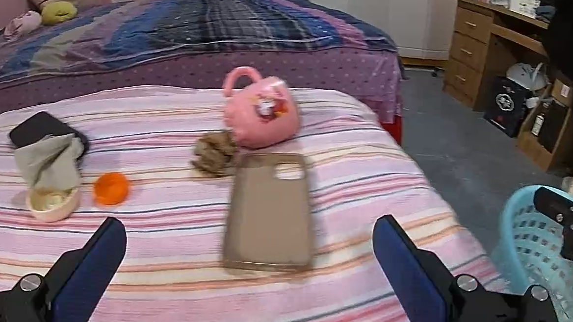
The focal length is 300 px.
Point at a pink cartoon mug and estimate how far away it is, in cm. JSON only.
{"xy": [263, 113], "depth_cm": 33.2}
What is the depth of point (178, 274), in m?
0.21
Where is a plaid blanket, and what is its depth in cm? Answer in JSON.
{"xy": [174, 39], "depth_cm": 89.2}
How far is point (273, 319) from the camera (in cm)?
18.1
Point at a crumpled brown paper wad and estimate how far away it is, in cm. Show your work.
Pixel: (214, 155)
Opposite edges: (207, 173), (221, 131)
Span in the image = sqrt((221 - 207)^2 + (173 - 131)^2) = 44 px
True span: about 4.7 cm
Depth = focal length * true span / span in the image = 300 * 4.7 / 44 = 32.0 cm
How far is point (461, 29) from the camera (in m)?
1.64
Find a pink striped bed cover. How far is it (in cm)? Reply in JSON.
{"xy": [199, 314], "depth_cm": 18.4}
